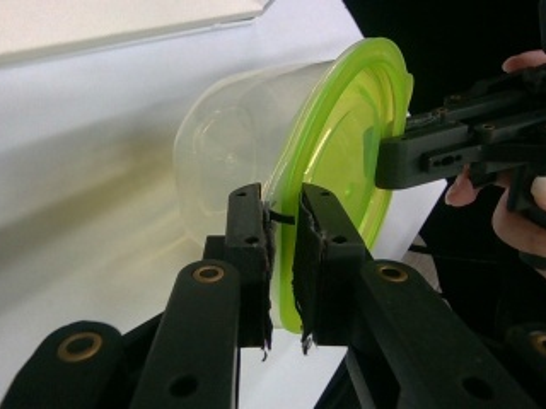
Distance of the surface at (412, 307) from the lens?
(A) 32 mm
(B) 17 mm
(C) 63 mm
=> (C) 63 mm
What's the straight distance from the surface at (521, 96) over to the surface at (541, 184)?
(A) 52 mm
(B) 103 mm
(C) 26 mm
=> (A) 52 mm
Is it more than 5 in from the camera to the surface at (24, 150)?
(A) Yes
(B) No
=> (A) Yes
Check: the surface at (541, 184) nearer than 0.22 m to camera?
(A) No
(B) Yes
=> (B) Yes
